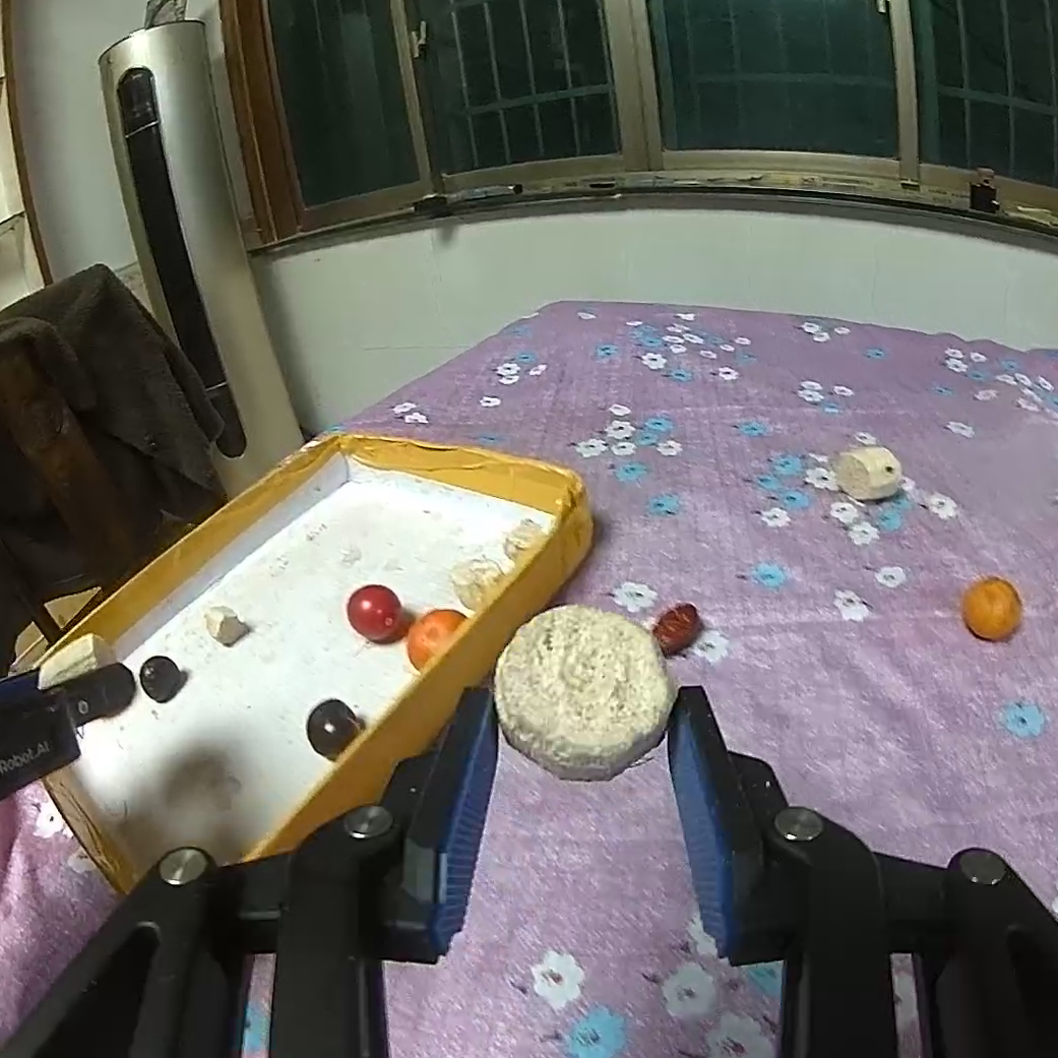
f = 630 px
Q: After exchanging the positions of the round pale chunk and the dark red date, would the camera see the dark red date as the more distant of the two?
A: no
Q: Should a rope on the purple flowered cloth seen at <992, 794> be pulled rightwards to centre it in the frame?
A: no
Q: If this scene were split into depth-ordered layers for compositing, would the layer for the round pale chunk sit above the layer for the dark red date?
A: yes
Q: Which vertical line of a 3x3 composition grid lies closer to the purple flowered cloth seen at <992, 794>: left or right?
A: right
